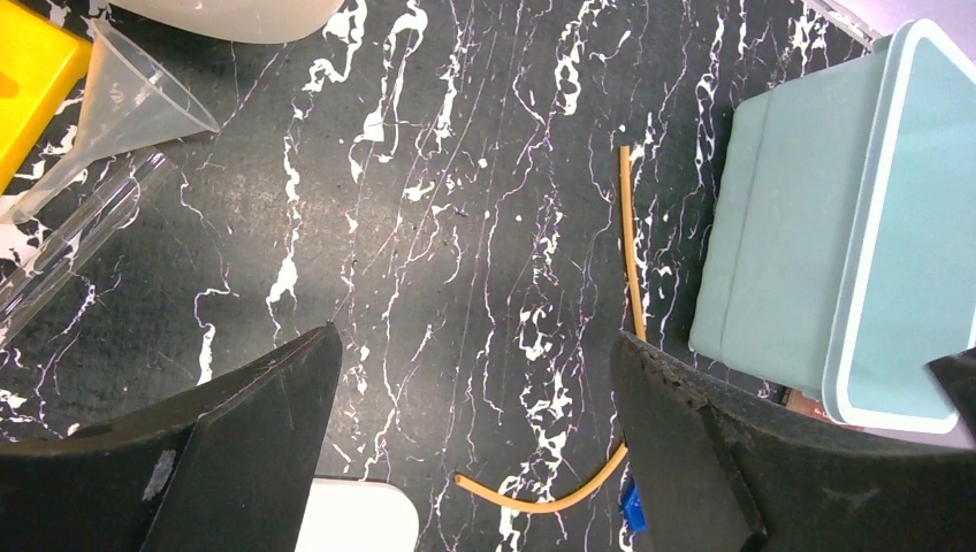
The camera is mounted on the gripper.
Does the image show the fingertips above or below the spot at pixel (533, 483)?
Above.
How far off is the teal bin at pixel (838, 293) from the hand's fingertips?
315 mm.
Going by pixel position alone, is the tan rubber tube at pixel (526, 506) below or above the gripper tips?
Below.
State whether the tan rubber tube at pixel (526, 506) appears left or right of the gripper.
Right.
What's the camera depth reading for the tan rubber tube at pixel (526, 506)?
392 mm.
